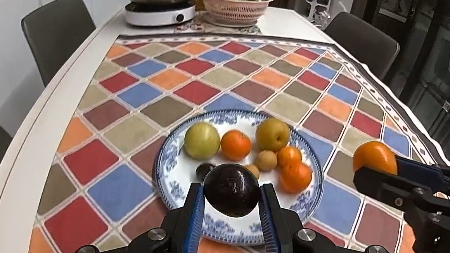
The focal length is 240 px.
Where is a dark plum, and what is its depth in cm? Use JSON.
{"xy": [230, 187], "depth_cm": 10.9}
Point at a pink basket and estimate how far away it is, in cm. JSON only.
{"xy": [228, 12], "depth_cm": 69.2}
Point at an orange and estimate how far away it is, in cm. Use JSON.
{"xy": [234, 141], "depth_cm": 30.6}
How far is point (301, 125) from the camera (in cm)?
39.8
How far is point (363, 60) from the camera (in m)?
0.71
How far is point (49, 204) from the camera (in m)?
0.23
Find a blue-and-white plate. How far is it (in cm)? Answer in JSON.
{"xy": [174, 168], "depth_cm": 29.4}
